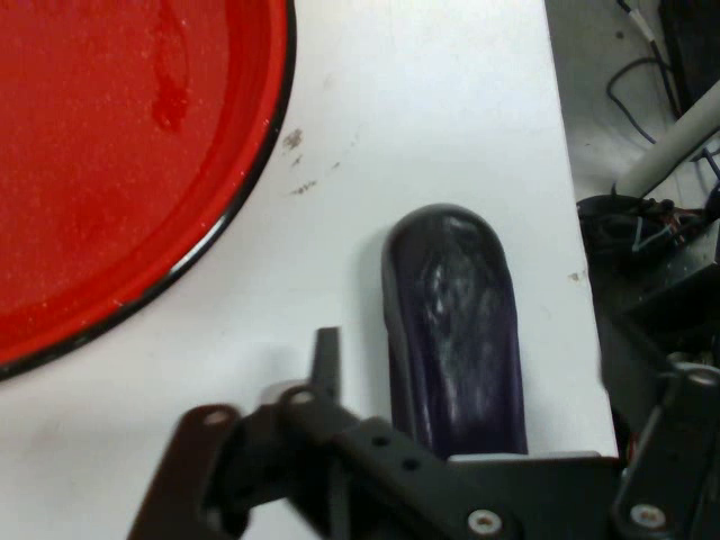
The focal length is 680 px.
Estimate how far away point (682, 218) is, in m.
0.704
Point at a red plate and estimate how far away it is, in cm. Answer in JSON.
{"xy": [143, 107], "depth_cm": 25.5}
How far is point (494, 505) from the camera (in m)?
0.098
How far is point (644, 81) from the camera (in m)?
0.976
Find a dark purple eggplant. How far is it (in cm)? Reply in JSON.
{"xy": [451, 315], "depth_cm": 21.2}
